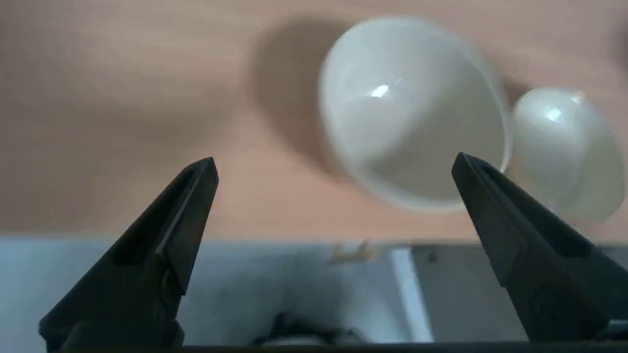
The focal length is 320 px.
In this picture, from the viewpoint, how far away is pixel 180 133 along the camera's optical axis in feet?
0.651

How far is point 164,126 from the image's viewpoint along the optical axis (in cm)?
19.7

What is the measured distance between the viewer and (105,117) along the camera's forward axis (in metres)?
0.188

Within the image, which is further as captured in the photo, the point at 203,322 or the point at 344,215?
the point at 203,322

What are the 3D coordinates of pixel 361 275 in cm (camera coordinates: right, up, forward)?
(15.1, -30.8, 104.0)

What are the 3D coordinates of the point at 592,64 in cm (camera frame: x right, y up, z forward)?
(30.8, 12.9, 35.3)

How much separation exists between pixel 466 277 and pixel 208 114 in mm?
674

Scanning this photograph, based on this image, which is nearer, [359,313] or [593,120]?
[593,120]

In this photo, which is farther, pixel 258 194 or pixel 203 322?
pixel 203 322

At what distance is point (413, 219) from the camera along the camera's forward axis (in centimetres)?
23.7

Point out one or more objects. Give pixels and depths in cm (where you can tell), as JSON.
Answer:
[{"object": "shallow bowl", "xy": [568, 147], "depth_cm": 29.4}, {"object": "deep bowl", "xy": [412, 108]}]

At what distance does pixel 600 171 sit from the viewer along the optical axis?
294mm

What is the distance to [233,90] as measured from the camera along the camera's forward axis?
0.218 meters

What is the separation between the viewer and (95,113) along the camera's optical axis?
0.187 meters

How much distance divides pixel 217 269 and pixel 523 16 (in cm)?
88.0

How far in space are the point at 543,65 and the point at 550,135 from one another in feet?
0.288

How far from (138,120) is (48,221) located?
0.073 meters

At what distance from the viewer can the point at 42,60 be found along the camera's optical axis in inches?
7.45
